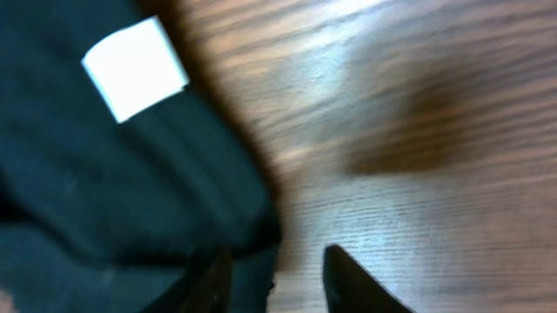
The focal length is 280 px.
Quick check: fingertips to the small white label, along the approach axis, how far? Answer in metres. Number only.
0.066

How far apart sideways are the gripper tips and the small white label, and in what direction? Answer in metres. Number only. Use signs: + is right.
-0.068

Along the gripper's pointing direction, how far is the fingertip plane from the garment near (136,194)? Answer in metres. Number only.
0.065

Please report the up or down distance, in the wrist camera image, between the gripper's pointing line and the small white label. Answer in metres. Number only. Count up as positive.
+0.055

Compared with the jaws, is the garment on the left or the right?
left

